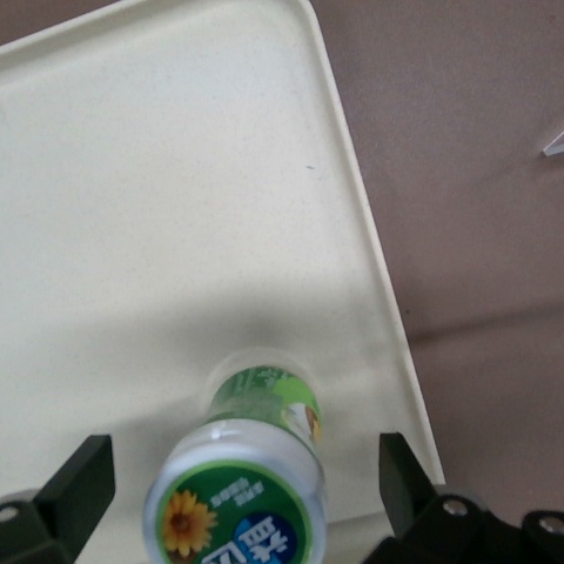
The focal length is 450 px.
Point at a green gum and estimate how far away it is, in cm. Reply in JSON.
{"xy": [250, 470], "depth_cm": 12.8}
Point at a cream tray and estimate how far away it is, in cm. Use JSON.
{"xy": [74, 212], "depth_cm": 21.0}
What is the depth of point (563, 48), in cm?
18.5
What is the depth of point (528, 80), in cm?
18.8
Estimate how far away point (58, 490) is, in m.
0.11
